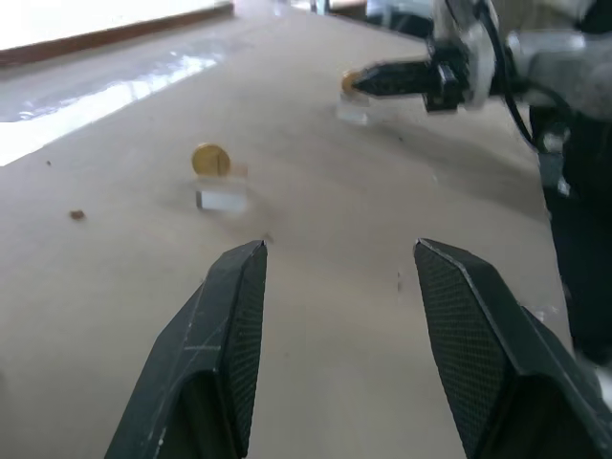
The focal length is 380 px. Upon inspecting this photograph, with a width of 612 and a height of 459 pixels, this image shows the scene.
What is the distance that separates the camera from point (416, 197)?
0.280 m

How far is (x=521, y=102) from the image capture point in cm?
34.8

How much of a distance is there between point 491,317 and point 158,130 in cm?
27.0

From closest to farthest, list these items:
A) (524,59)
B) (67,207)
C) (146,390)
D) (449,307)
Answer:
(146,390) < (449,307) < (67,207) < (524,59)

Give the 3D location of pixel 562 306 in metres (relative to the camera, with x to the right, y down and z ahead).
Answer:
(0.148, 0.047, 0.230)

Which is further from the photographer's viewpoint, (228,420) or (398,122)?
(398,122)

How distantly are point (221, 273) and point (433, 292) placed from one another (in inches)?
1.99

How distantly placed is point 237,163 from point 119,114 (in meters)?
0.111

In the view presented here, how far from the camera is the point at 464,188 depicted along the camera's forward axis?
306 millimetres

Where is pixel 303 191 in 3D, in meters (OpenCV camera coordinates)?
(-0.009, -0.024, 0.252)

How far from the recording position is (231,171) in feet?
0.821

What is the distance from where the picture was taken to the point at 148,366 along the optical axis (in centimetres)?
6.1

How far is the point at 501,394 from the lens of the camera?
0.203 ft

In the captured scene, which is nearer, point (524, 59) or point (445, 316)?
point (445, 316)

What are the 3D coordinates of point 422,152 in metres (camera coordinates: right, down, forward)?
(0.092, -0.067, 0.337)

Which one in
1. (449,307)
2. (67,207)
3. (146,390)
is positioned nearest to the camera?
(146,390)

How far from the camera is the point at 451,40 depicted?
327 mm

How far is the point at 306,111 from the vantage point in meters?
0.363

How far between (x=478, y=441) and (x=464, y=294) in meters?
0.026

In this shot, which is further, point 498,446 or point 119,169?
point 119,169

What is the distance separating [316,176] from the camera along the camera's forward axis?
0.888 feet

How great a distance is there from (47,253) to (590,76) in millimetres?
387

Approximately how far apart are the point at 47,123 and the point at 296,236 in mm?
196
